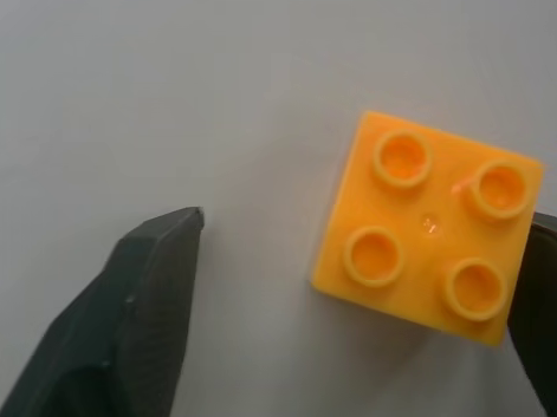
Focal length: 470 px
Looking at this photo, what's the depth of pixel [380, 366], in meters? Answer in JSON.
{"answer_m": 0.098}
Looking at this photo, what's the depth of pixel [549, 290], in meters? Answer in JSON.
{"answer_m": 0.077}
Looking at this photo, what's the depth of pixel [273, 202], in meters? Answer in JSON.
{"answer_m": 0.108}
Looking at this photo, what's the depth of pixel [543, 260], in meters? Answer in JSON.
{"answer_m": 0.079}
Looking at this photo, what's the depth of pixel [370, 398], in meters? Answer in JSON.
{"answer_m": 0.098}
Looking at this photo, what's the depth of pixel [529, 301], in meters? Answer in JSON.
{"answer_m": 0.083}
